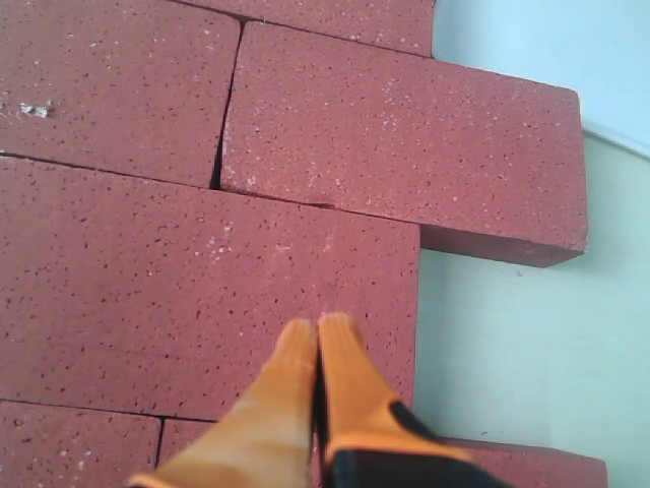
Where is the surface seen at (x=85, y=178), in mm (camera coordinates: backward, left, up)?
(-273, 129, 23)

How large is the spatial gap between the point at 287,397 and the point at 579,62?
17.24 inches

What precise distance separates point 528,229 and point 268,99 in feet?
0.592

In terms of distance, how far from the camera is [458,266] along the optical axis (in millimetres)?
354

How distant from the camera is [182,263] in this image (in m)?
0.269

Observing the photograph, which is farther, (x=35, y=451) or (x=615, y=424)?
(x=615, y=424)

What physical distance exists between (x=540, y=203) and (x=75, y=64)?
294 mm

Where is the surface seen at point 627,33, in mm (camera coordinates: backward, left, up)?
(-445, -267, 166)

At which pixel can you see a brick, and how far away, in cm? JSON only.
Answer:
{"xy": [204, 295], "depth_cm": 26.6}

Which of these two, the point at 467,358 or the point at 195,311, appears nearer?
the point at 195,311

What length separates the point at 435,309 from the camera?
0.342 m

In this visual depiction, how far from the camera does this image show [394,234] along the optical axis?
296mm

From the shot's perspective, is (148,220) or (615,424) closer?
(148,220)

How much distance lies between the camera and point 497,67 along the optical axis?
405mm

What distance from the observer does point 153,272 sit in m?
0.265

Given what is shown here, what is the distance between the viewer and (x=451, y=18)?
16.19 inches

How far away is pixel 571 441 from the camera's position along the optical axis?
1.093 ft

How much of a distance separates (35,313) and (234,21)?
8.04 inches
